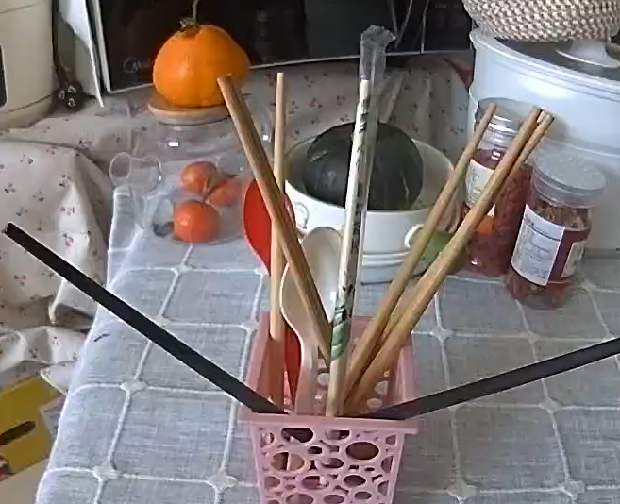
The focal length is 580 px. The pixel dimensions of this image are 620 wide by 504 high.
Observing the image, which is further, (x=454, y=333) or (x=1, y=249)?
(x=1, y=249)

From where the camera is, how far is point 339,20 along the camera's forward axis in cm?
63.9

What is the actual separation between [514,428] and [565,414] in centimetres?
4.4

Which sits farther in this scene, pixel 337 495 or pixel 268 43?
pixel 268 43

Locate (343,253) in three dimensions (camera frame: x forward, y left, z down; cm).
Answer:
(25.6, -1.5, 0.1)

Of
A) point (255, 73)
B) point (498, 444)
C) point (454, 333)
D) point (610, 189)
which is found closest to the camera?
point (498, 444)

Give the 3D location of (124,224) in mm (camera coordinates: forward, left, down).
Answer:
(579, 191, -33)

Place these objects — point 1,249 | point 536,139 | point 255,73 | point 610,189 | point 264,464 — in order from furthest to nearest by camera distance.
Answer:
point 255,73 → point 1,249 → point 610,189 → point 264,464 → point 536,139

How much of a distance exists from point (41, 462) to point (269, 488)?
1.839 feet

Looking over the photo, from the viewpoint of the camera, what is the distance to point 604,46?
0.500 meters

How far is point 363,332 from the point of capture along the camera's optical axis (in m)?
0.293

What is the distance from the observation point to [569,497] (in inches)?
12.03

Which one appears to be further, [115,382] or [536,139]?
[115,382]

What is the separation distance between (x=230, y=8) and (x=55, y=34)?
0.705 feet

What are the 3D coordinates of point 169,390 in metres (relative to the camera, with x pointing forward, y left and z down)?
(0.376, 0.096, 0.092)

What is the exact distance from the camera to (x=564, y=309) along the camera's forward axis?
1.515 ft

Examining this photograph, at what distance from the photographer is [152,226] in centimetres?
54.3

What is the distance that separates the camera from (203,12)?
0.568m

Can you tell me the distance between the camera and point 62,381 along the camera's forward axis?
25.51 inches

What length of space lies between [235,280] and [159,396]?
139 mm

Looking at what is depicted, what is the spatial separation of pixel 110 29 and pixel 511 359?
47.7 centimetres

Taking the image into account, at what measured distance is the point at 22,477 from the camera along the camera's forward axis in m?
0.661

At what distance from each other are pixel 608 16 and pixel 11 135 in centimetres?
60.6
